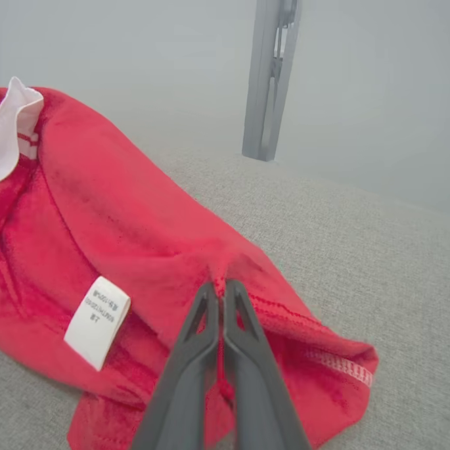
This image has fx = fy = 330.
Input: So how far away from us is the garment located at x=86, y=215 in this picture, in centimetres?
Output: The camera is 17.0 centimetres from the garment located at x=86, y=215.
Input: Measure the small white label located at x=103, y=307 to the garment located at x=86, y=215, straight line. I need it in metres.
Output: I get 0.061 metres.
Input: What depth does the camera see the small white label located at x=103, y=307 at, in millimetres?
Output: Close to 130 millimetres.
